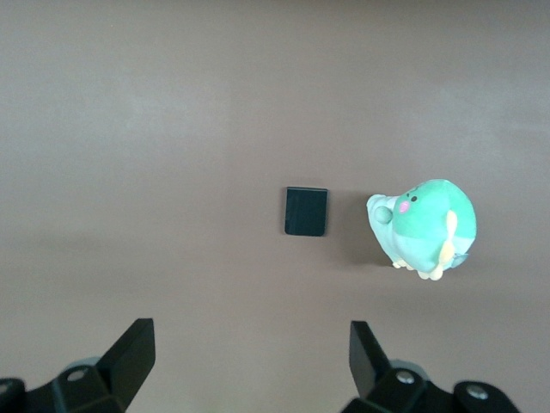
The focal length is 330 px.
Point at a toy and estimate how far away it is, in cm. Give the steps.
Pixel: (424, 230)
Edges: (414, 188), (438, 279)
Size in the image = √((438 - 414)² + (279 - 188)²) = 94 px
Real size ≈ 12.2 cm
Distance from the camera = focal length · real size / size in the image = 330 · 12.2 / 94 = 42.8 cm
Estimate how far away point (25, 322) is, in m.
0.649
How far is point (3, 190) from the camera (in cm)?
61.7
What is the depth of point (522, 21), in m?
0.544
